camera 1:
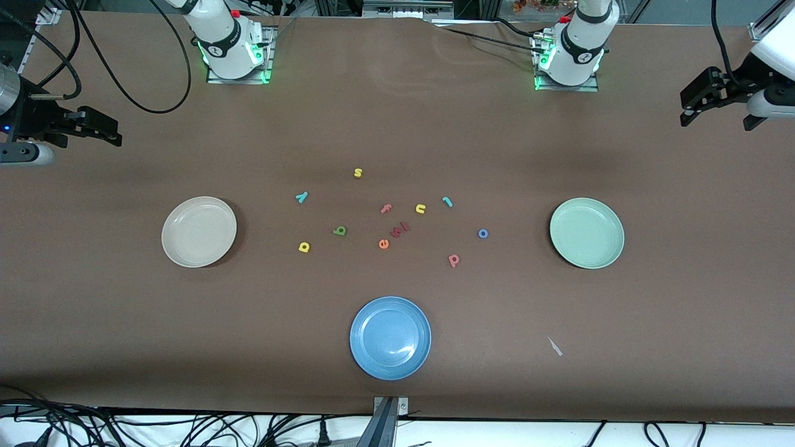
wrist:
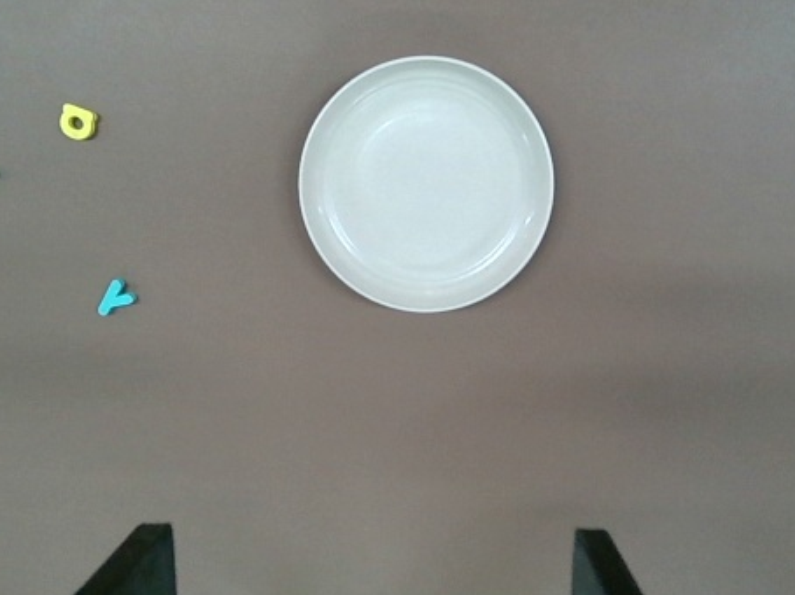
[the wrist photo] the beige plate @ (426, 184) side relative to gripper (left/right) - Right
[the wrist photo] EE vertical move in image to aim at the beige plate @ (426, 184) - Up
